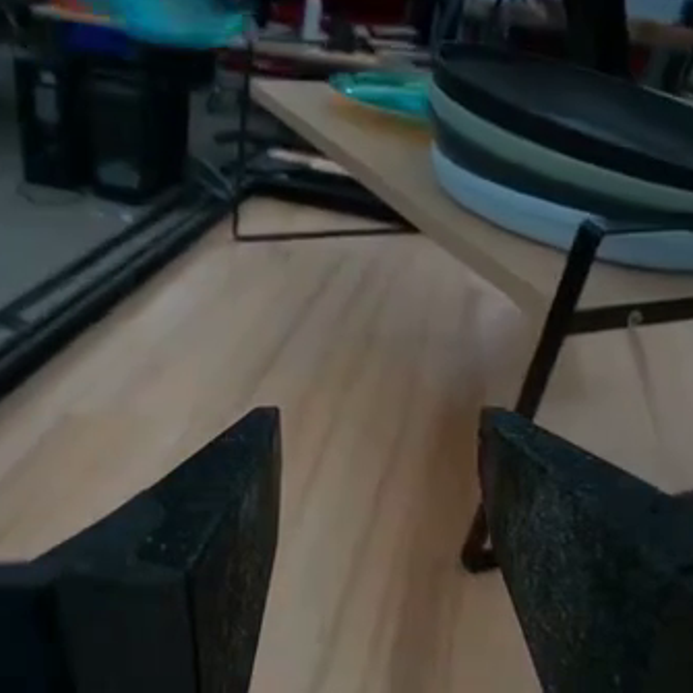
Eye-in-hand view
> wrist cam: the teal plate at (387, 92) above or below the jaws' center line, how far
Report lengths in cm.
5.0 cm up in the tool frame.
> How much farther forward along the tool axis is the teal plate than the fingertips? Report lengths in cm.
It's 42.6 cm.
